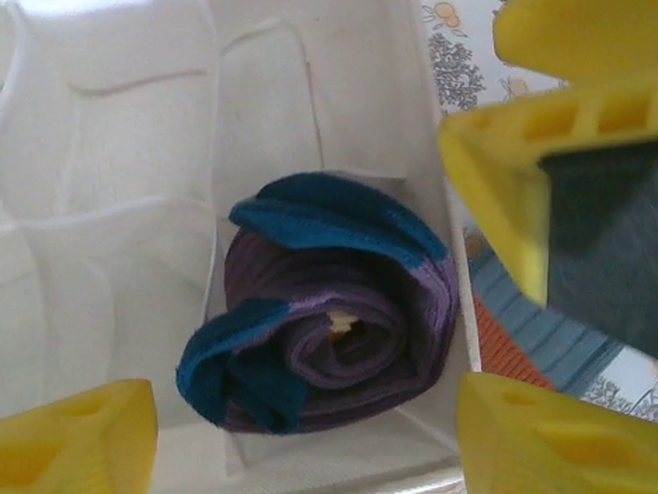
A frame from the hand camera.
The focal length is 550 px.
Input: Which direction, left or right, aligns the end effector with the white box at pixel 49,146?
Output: left
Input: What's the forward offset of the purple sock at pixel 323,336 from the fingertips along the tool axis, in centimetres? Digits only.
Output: 6.9
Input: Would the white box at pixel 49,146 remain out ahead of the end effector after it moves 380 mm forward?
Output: No.
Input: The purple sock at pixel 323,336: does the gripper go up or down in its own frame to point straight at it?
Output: down
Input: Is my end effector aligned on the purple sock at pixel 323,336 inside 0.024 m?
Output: No.
